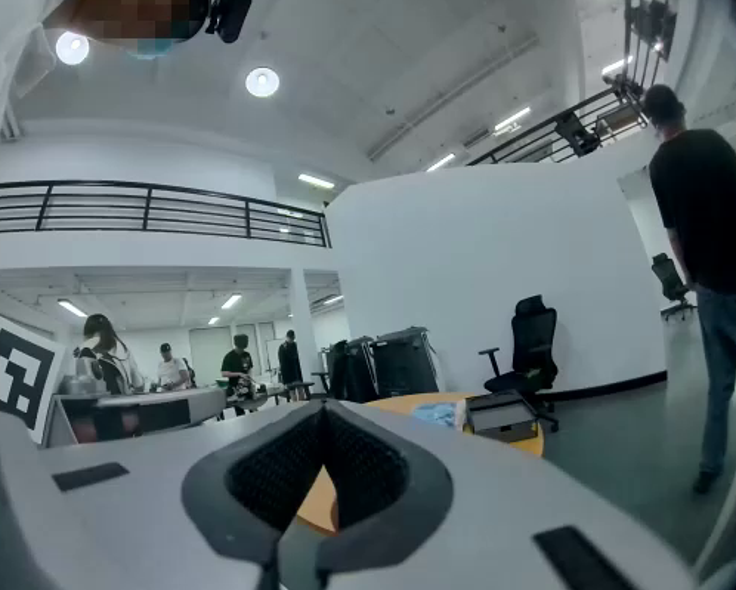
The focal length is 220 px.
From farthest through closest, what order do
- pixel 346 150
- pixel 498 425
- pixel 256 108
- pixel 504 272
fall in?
1. pixel 346 150
2. pixel 256 108
3. pixel 504 272
4. pixel 498 425

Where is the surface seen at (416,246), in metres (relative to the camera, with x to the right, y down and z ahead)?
(0.611, -0.608, 2.785)

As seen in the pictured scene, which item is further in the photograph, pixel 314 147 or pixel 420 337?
pixel 314 147

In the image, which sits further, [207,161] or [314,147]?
[314,147]

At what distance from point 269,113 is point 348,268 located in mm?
3704

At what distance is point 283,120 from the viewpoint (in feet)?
12.358

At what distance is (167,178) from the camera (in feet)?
7.130

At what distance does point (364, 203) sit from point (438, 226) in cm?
129.2

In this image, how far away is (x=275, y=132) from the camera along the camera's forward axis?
361.4 centimetres

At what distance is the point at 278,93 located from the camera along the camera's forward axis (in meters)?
3.379

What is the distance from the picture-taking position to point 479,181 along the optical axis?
7.366 feet

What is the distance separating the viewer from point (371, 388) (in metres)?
2.673

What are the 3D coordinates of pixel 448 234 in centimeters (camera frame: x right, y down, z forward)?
(94.1, -69.1, 251.6)

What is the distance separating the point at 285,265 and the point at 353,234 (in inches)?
46.36

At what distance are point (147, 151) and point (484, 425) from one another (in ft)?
15.114

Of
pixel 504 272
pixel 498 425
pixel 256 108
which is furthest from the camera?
pixel 256 108

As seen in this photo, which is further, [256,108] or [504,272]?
[256,108]

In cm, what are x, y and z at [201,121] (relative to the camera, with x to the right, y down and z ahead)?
(-271.4, -298.5, 254.8)

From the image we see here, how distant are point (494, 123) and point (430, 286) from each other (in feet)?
19.135

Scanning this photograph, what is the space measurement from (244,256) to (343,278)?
159.3 cm

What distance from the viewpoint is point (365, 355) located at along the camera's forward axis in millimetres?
2750

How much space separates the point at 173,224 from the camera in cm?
214.9

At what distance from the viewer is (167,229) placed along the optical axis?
2072 millimetres
